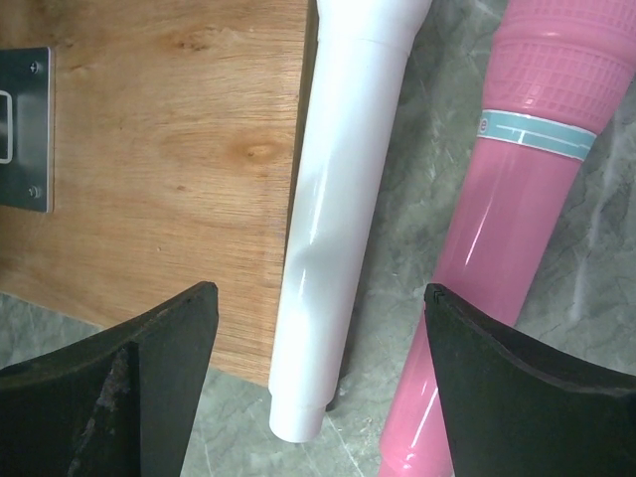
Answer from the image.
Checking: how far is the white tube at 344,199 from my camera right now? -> 169 mm
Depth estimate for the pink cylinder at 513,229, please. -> 132 mm
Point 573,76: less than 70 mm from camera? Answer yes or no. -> no
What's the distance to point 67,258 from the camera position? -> 274 mm
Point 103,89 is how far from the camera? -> 246 mm
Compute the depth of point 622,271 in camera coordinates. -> 153 mm
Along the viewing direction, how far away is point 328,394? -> 193 mm
